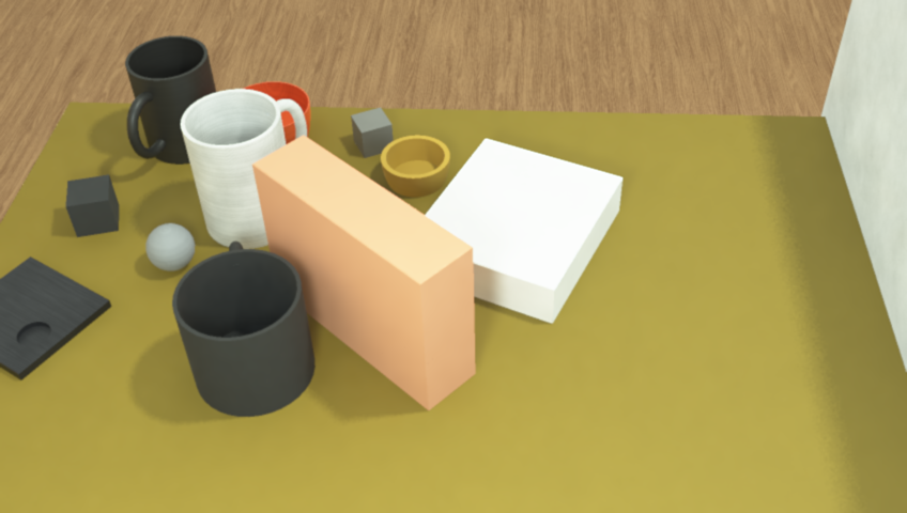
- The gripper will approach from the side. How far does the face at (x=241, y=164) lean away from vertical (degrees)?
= 0
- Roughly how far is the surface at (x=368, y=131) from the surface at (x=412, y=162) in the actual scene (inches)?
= 2.0
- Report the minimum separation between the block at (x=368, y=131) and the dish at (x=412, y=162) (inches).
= 0.7
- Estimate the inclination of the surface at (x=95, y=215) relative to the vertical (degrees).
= 0
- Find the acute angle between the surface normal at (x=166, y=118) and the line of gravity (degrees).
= 90
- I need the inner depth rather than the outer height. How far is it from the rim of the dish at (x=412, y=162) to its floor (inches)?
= 0.9
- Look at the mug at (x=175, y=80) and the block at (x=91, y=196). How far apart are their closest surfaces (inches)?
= 1.3
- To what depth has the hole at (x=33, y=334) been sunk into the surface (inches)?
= 0.2
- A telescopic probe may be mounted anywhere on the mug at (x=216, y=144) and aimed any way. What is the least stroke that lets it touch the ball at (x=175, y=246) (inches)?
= 0.9
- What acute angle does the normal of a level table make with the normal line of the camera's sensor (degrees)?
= 46
